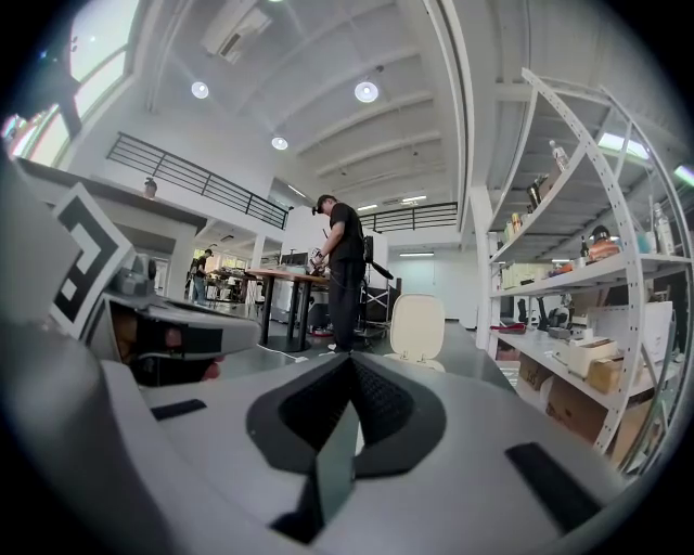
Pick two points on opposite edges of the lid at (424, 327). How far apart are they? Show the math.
Actual size ≈ 18.7 cm
Endpoints: (390, 327), (444, 327)
Size in the image = 444 − 390 = 54 px
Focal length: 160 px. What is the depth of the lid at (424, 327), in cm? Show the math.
Depth = focal length × actual size / size in the image = 160 × 18.7 / 54 = 55.4 cm
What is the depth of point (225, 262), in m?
6.352
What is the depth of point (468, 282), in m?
4.098
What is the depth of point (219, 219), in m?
4.130
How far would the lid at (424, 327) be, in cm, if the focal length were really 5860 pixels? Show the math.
Depth = focal length × actual size / size in the image = 5860 × 18.7 / 54 = 2029.3 cm
